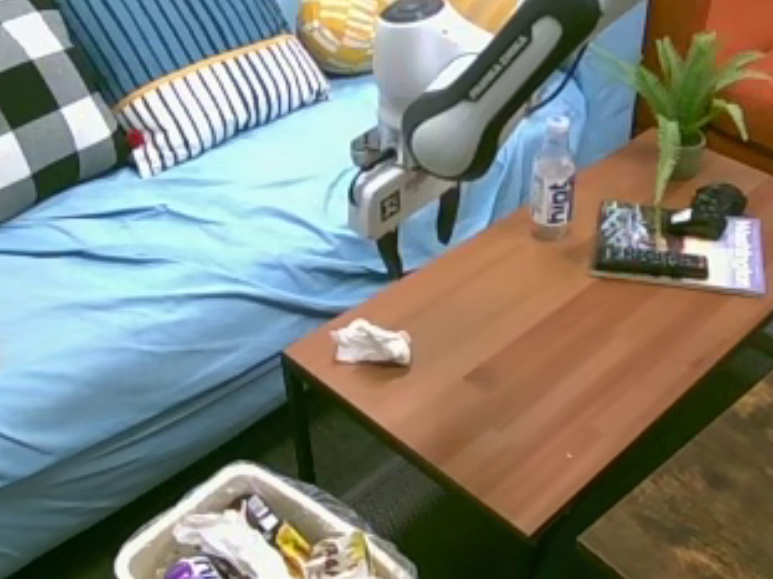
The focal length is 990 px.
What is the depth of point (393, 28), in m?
1.00
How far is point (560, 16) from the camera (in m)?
0.84
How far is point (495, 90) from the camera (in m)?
0.90
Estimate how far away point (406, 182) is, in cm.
112.1
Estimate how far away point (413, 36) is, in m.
0.99
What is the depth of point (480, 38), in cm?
101.3
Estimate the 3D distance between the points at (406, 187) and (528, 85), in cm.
28.0
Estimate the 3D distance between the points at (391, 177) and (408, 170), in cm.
2.7
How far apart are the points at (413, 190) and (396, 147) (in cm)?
6.9
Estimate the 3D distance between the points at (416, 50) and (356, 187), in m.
0.17
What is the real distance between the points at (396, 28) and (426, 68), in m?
0.05
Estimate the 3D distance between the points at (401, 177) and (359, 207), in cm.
5.8
